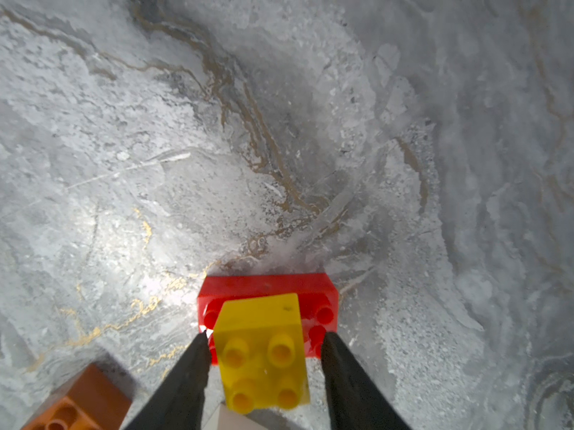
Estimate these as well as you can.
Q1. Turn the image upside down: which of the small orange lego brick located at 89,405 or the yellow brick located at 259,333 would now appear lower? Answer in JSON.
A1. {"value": "the yellow brick"}

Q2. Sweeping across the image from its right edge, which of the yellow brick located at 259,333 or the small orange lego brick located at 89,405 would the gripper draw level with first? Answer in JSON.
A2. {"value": "the yellow brick"}

